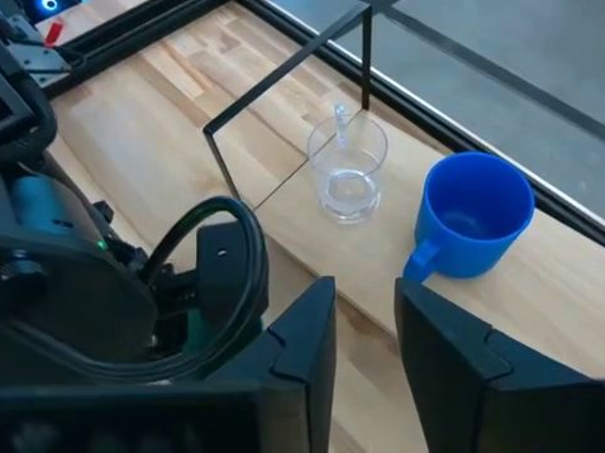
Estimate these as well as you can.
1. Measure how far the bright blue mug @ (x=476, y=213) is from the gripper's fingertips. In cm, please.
30.2
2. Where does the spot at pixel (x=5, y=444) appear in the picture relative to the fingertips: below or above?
below
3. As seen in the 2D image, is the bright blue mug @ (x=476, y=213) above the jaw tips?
yes
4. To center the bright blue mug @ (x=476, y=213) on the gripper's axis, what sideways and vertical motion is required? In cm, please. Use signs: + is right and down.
[12.0, 7.0]
